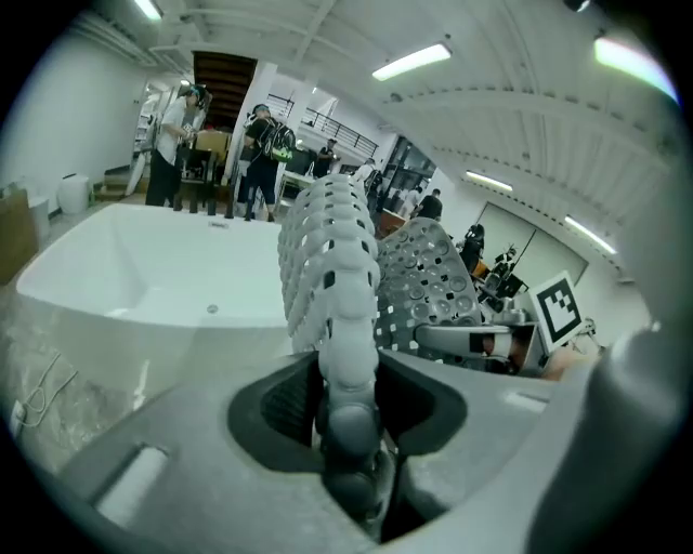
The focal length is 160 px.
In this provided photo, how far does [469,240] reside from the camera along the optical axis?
140.6 centimetres

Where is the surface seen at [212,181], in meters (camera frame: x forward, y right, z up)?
(2.115, -2.250, 1.560)

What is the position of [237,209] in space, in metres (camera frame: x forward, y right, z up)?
(2.218, -1.695, 1.003)

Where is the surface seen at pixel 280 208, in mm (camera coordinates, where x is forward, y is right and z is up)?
(3036, -1291, 1297)

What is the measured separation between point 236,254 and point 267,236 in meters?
0.23

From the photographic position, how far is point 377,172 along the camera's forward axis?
2634mm

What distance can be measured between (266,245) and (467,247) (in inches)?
68.54

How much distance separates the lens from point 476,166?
9.713 ft

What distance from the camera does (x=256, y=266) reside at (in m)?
0.58

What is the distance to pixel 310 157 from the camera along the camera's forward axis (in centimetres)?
289.9

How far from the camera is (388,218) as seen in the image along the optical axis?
160.59 inches

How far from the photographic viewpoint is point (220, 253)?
0.55 m

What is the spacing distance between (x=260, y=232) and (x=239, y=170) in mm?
2024

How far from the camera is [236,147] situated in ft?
7.03

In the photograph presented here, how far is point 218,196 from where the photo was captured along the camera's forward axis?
2292 mm
